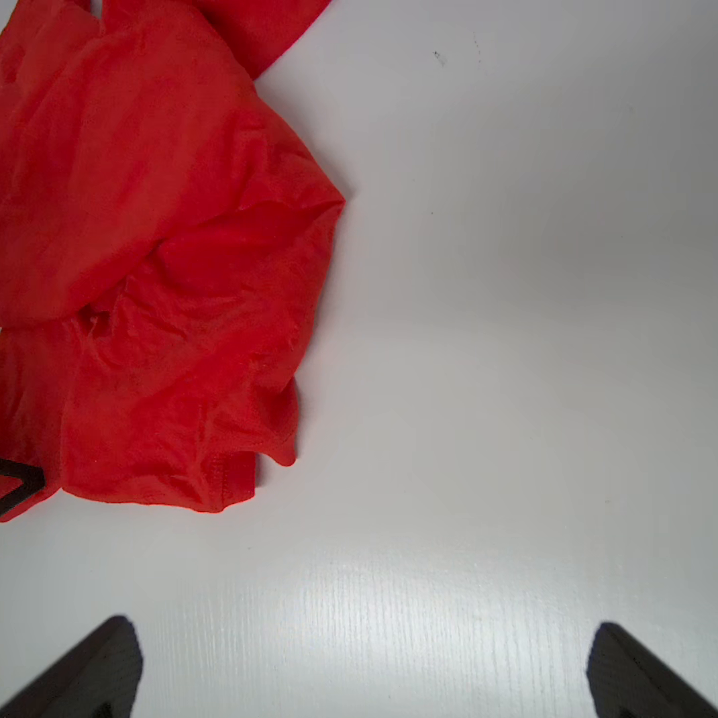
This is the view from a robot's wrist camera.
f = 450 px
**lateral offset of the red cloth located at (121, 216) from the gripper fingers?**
Left: 15.6cm.

